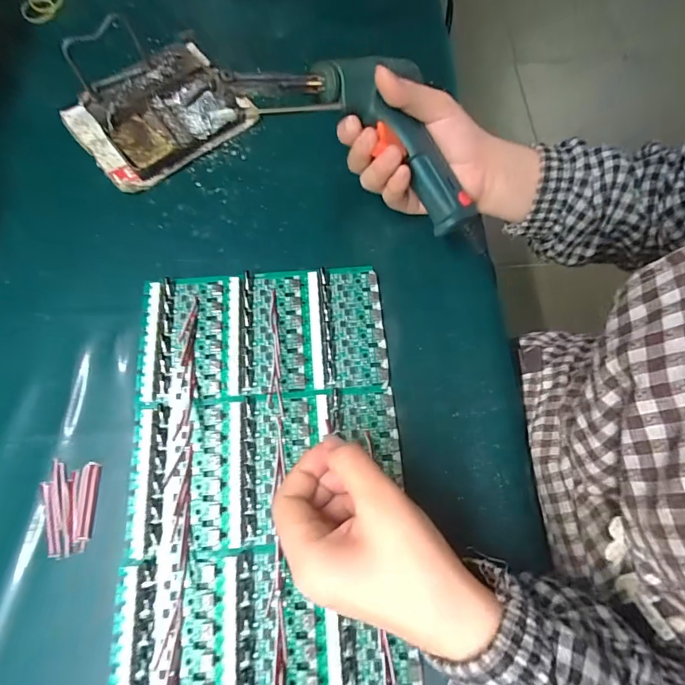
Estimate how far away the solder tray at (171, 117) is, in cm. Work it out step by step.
Edge pixels: (86, 151), (219, 71)
Actual span ≈ 14.5 cm
Span in the image = √((219 − 86)² + (151 − 71)²) = 155 px
Focal length ≈ 400 px
Distance = focal length × actual span / span in the image = 400 × 14.5 / 155 = 37.4 cm
